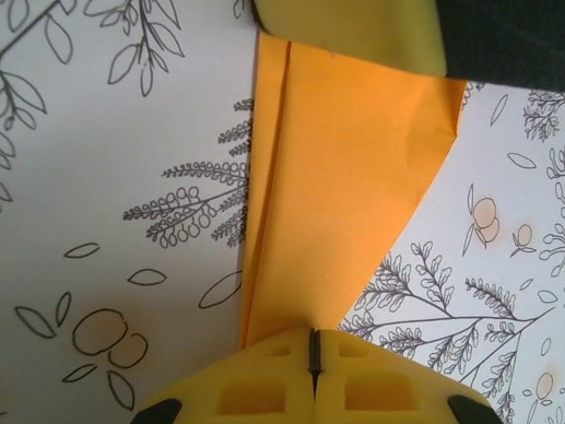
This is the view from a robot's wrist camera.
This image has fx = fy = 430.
Is the point at (18,219) nearer to the point the photo was taken from than the point at (528,393)? (Y/N)
Y
Find the distance between the point at (116,214) and the camera.
The distance from the camera to the point at (116,214) is 7.7 centimeters.
How far into the scene is the bench at pixel (83,151), counting from the camera?
The bench at pixel (83,151) appears at a camera distance of 7.3 centimeters.
Estimate the distance between the camera and the point at (34,346).
Measured from the camera, the point at (34,346) is 7.4 centimeters away.
Is the point at (134,69) nearer than 4 centimeters to the camera or not? (Y/N)
N
I'd like the distance from the camera to the point at (117,408).
The point at (117,408) lies at roughly 8.1 centimeters from the camera.
